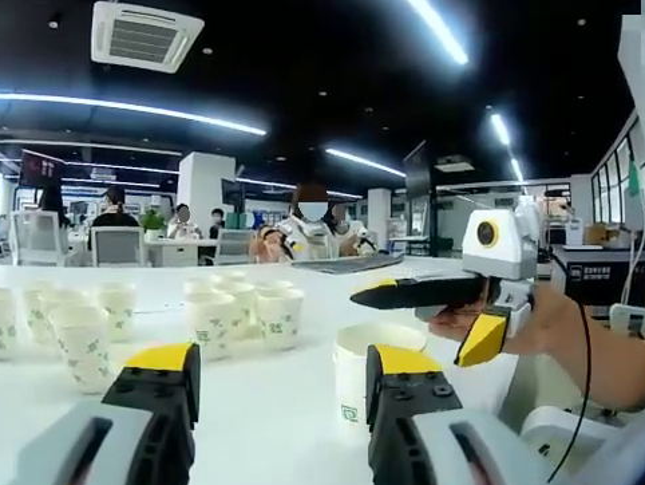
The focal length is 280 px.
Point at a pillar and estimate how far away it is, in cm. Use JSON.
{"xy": [202, 170], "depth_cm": 573.6}
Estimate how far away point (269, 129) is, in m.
4.522
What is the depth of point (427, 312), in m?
0.248
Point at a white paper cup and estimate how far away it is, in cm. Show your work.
Pixel: (276, 307)
Edge pixels: (257, 318), (300, 318)
Size in the image = 300 - 257 = 43 px
Real size: about 6.1 cm
Distance from the camera = focal length * real size / size in the image = 280 * 6.1 / 43 = 39.7 cm
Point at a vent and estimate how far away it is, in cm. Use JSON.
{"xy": [130, 35], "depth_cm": 173.2}
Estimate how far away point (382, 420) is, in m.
0.067
